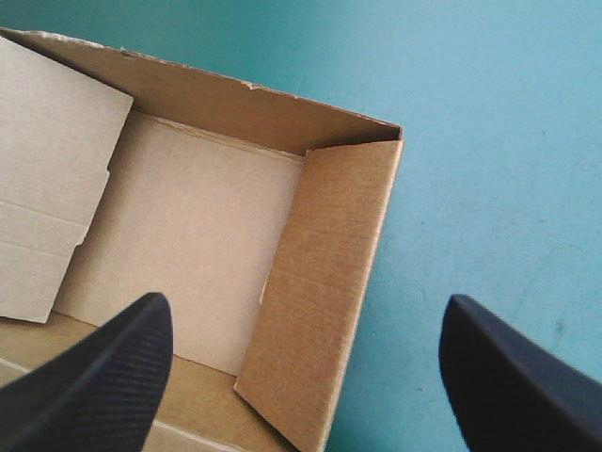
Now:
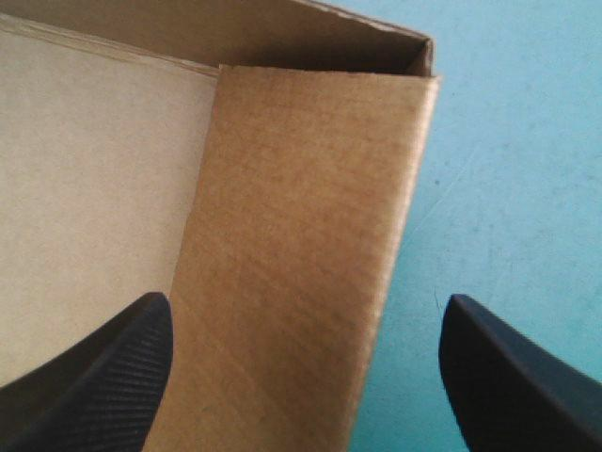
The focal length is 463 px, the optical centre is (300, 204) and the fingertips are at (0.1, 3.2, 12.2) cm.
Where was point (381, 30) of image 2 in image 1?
[381, 125]
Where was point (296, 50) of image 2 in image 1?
[345, 138]
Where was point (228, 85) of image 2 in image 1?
[308, 163]
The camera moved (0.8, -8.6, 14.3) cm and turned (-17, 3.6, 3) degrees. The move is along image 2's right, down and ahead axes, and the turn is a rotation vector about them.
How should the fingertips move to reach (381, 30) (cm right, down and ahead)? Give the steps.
Same point in image 1: (381, 125)
Lens distortion: small
Corrected for the turn = (381, 125) rotated by (17, -3.6, -3) degrees = (349, -31)
Disparity in y = -31 − 30 = -61 px
Pixels from centre = -31 − 204 = -235 px
Depth = (focal length × move down − pixels from centre × move ahead) ÷ disparity = (463 × (-8.6) − (-235) × 14.3) ÷ (-61) = (-3981.8 − (-3360.5)) ÷ (-61) = -621.3 ÷ (-61) = 10.2 cm
Right of the camera = (x − centre x) × depth ÷ focal length = (381 − 300) × 10.2 ÷ 463 = 1.8 cm
Down from the camera = (y − centre y) × depth ÷ focal length = (30 − 204) × 10.2 ÷ 463 = -3.8 cm
Offset = (right, down, depth) − fingertips = (1.8, -3.8, 10.2) − (0.1, 3.2, 12.2) = (1.7, -7.0, -2.0) cm
Is that point where the fingertips would close? no
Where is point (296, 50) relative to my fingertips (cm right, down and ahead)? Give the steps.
Same point in image 1: (345, 138)
Lens distortion: small
Corrected for the turn = (345, 138) rotated by (17, -3.6, -3) degrees = (311, -14)
Disparity in y = -14 − 50 = -64 px
Pixels from centre = -14 − 204 = -218 px
Depth = (focal length × move down − pixels from centre × move ahead) ÷ disparity = (463 × (-8.6) − (-218) × 14.3) ÷ (-64) = (-3981.8 − (-3117.4)) ÷ (-64) = -864.4 ÷ (-64) = 13.5 cm
Right of the camera = (x − centre x) × depth ÷ focal length = (296 − 300) × 13.5 ÷ 463 = -0.1 cm
Down from the camera = (y − centre y) × depth ÷ focal length = (50 − 204) × 13.5 ÷ 463 = -4.5 cm
Offset = (right, down, depth) − fingertips = (-0.1, -4.5, 13.5) − (0.1, 3.2, 12.2) = (-0.2, -7.7, 1.3) cm
Is that point where the fingertips would close? no
